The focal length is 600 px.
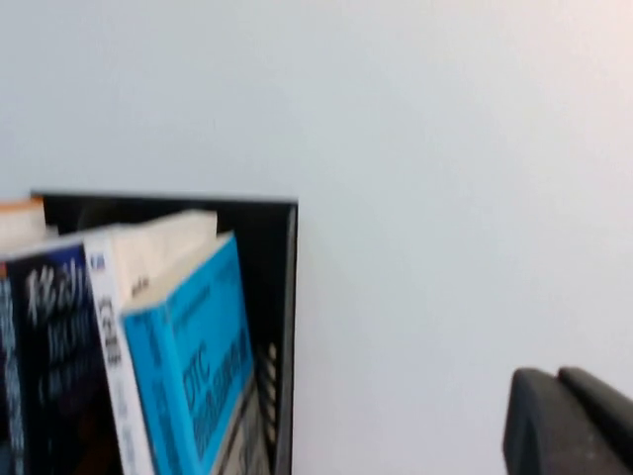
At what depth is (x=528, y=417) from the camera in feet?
0.34

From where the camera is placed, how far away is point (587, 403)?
98mm

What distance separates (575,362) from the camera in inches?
19.42

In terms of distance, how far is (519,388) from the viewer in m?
0.11

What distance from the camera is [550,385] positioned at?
0.10 m

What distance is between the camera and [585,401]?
0.10 metres

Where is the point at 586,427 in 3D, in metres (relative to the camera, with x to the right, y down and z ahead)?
(0.041, 0.026, 0.091)

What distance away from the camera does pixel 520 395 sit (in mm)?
110

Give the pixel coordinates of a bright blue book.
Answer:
[193,366]

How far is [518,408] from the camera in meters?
0.11

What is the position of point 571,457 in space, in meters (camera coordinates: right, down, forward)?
(0.035, 0.028, 0.083)
